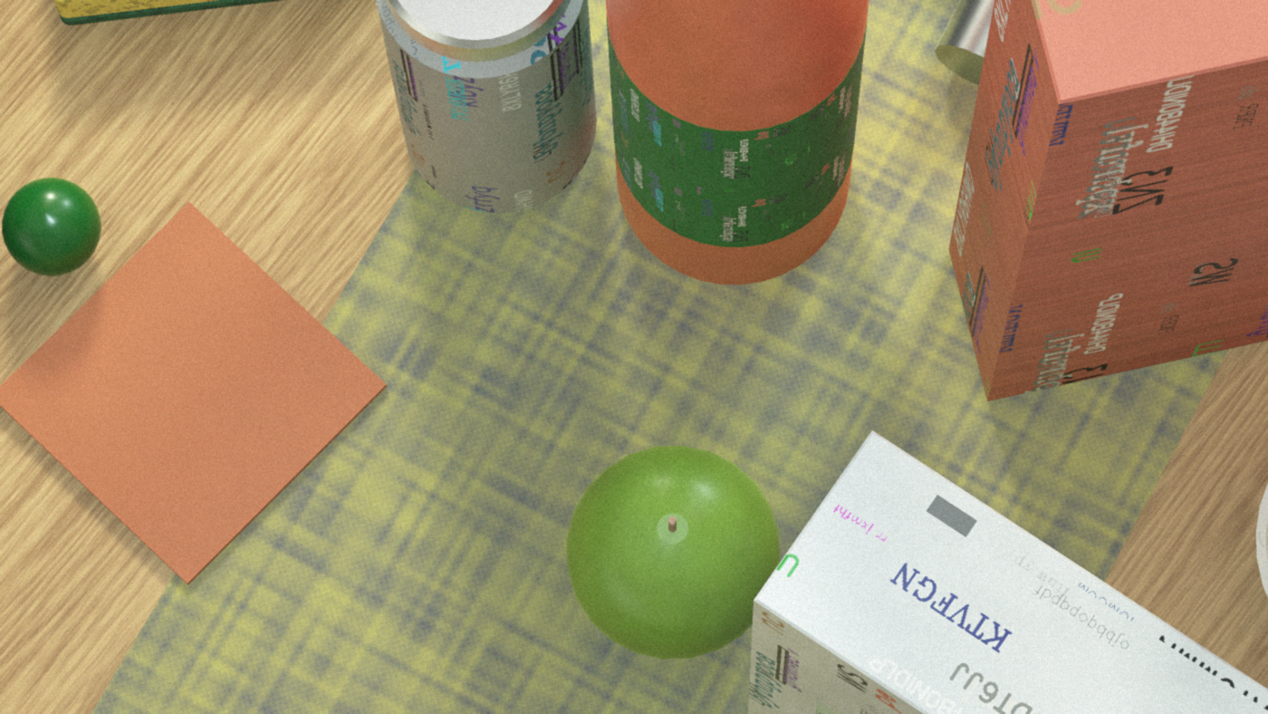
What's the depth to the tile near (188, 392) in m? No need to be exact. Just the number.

1.3

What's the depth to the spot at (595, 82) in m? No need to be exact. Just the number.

1.4

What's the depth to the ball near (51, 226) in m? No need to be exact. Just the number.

1.3

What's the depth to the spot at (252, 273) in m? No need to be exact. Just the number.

1.4

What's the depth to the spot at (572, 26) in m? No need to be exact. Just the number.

1.2

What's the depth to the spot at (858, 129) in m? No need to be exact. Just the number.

1.4

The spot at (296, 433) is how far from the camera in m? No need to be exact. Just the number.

1.3

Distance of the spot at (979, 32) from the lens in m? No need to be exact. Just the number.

1.4

